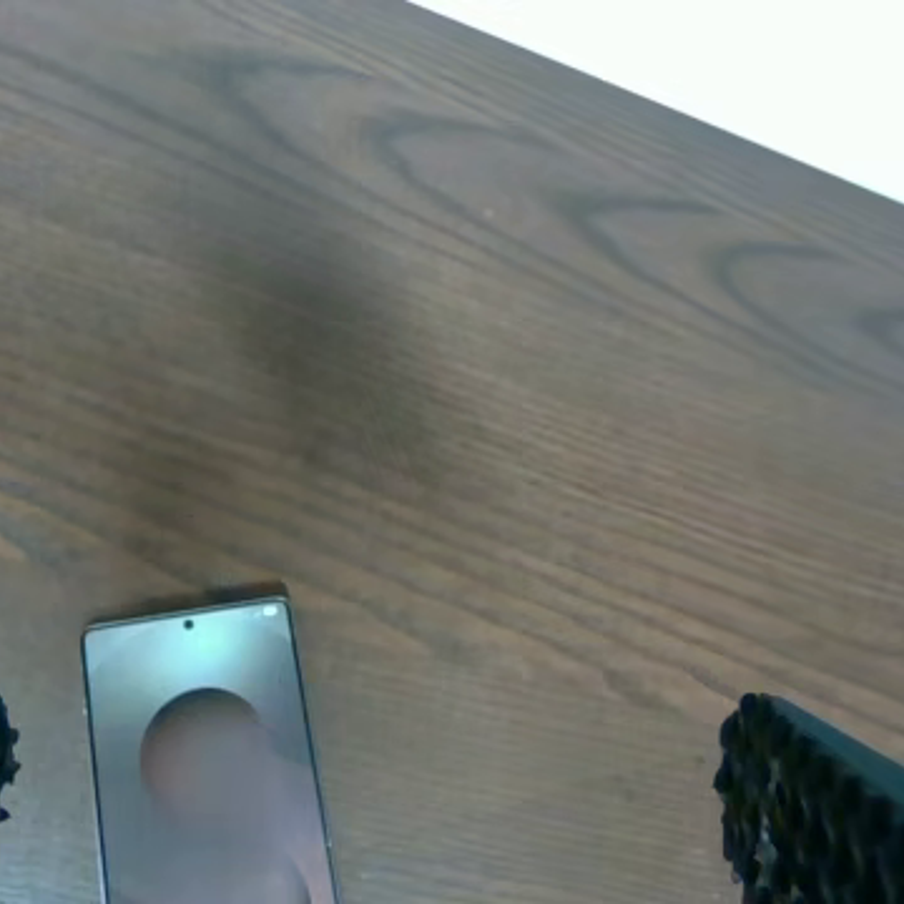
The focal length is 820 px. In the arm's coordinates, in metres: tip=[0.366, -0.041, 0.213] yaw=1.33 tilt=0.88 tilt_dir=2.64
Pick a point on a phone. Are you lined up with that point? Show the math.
Phone: at (207, 794)
Spot straight below the gripper: (180, 767)
Gap right in the picture ≈ 0.010 m
Gap up in the picture ≈ -0.008 m
Picture right, in the arm's axes = (cos(yaw), sin(yaw)) = (cos(1.33), sin(1.33)) = (0.238, 0.971)
Picture up, in the arm's axes = (-sin(yaw), cos(yaw)) = (-0.971, 0.238)
Move = gap right × picture right + gap up × picture up = 0.010 × (0.238, 0.971) + (-0.008) × (-0.971, 0.238) = (0.010, 0.008) m
Target = tip + move = (0.366, -0.041) + (0.010, 0.008) = (0.376, -0.033) m
Length of the move = √(0.010² + 0.008²) = 0.013 m
Lined up (within 0.02 m)? 0.013 < 0.02, so yes
